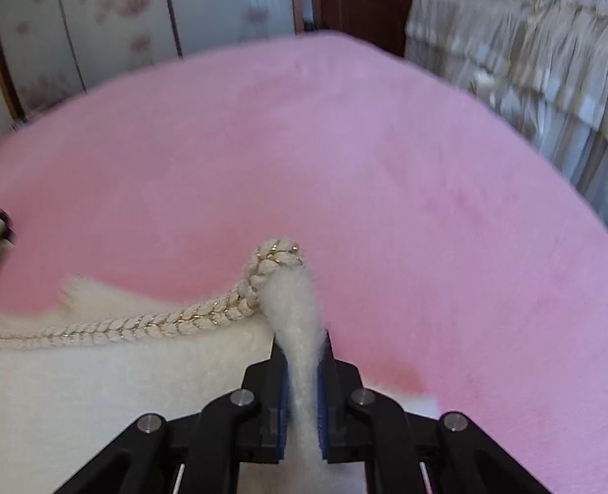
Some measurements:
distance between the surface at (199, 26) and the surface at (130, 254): 176.0 centimetres
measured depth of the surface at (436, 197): 25.2 centimetres
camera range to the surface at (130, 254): 23.9 centimetres
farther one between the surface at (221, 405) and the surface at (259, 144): The surface at (259, 144)
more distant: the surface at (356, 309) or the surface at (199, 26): The surface at (199, 26)
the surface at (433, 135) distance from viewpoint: 32.7 centimetres
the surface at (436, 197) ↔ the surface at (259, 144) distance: 20.9 centimetres
